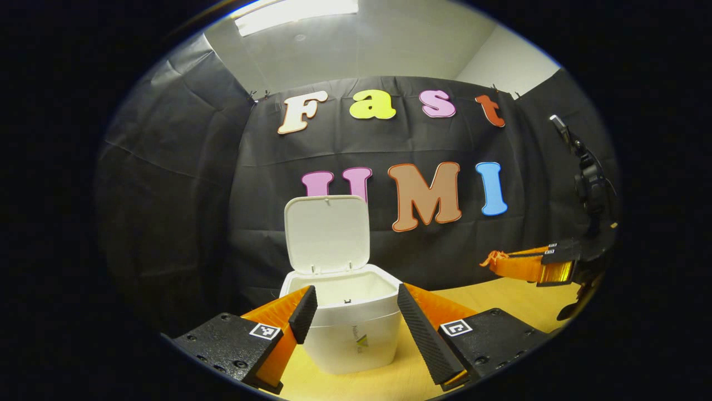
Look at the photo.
Prompt: Would the robot find the lid too wide for its fingers, which open to 30 centimetres? (yes/no)
Response: no

Prompt: How do I get the lid at x=325, y=219 to the location of the white bin at x=335, y=252? Answer in camera directions: left/right, up/down, forward/back. Use cm.
Response: 2.0 right, 9.0 down, 1.0 forward

